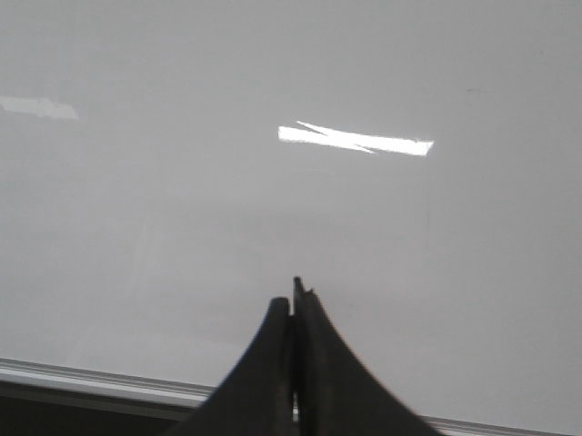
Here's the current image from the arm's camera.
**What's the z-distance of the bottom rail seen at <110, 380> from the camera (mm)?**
358 millimetres.

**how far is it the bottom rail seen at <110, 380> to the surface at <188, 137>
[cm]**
About 20.2 centimetres, straight-line.

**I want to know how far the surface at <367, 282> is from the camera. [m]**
That's 0.340 metres.

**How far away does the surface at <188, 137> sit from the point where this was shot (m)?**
Somewhere near 0.339 metres.

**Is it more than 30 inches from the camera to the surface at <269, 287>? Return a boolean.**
False

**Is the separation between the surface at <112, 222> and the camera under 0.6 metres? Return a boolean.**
True

